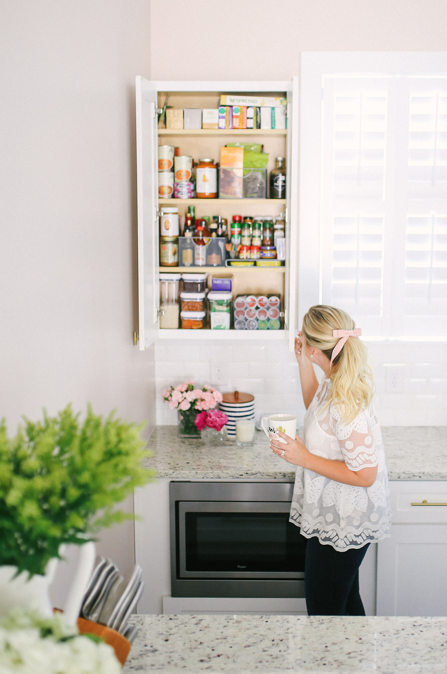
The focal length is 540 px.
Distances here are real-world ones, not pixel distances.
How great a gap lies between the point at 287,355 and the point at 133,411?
2.85ft

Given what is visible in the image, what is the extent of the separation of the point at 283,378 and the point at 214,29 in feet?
5.59

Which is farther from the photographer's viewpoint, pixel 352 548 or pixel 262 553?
pixel 262 553

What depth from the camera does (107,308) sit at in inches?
72.6

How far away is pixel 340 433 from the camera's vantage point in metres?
1.71

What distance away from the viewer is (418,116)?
100 inches

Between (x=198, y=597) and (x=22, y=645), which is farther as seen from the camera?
(x=198, y=597)

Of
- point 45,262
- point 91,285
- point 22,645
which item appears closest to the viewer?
point 22,645

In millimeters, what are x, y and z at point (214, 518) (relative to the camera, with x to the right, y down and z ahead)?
(-36, 749, 2227)

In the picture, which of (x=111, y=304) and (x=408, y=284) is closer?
(x=111, y=304)

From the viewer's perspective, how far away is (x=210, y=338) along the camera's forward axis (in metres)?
2.51

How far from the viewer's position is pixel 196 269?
7.98ft

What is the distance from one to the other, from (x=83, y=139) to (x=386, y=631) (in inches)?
56.8

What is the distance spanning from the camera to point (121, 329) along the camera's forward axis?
205cm

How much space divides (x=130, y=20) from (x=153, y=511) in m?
1.97

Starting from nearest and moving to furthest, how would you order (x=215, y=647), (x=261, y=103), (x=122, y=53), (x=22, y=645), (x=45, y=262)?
(x=22, y=645) → (x=215, y=647) → (x=45, y=262) → (x=122, y=53) → (x=261, y=103)

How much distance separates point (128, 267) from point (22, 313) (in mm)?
1027

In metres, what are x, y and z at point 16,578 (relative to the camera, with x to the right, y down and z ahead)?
(-0.23, 0.27, 0.61)

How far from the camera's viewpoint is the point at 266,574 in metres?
2.23

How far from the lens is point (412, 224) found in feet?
8.52

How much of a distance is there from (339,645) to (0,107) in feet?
3.96

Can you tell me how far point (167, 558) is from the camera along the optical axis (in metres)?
2.26

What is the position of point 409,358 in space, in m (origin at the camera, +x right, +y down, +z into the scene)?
(0.93, 0.11, 2.71)
